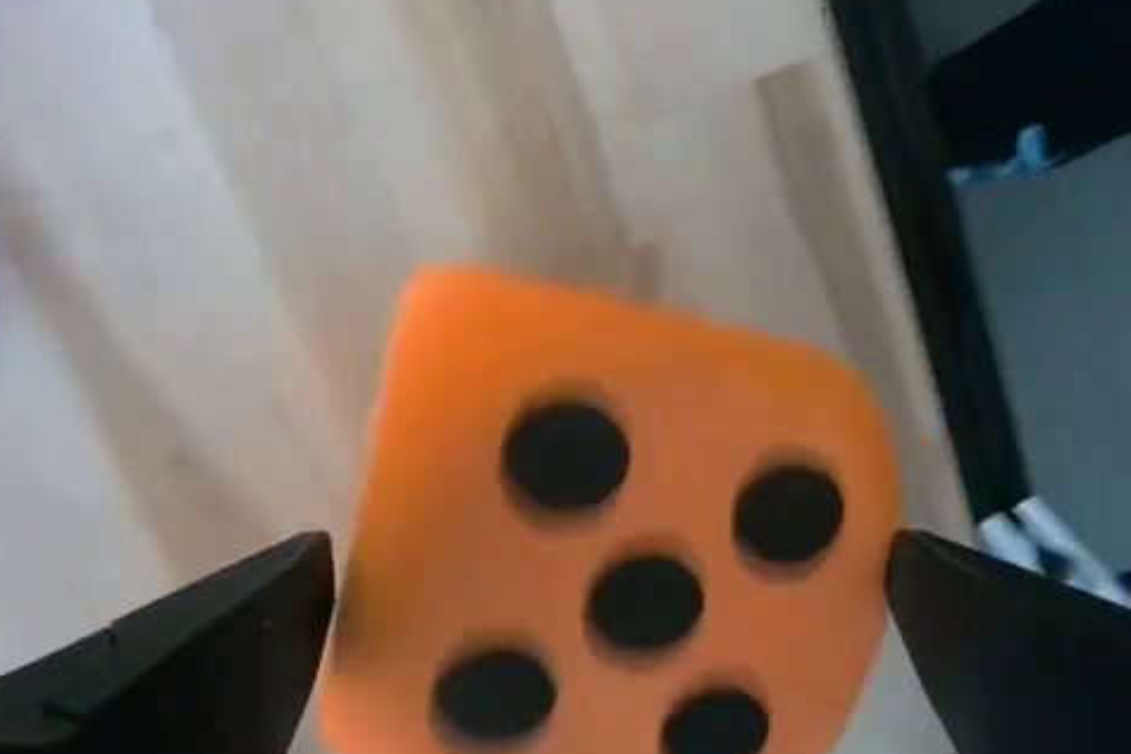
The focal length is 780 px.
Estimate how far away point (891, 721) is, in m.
0.213
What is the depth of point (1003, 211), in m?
1.109
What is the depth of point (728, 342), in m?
0.104
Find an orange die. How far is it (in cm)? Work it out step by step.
Pixel: (612, 621)
Endpoints: (358, 529), (879, 635)
Size in the image = √((879 − 358)² + (635 − 529)²) = 532 px
Physical size ≈ 7.5 cm
Depth = focal length × physical size / size in the image = 780 × 7.5 / 532 = 11.0 cm
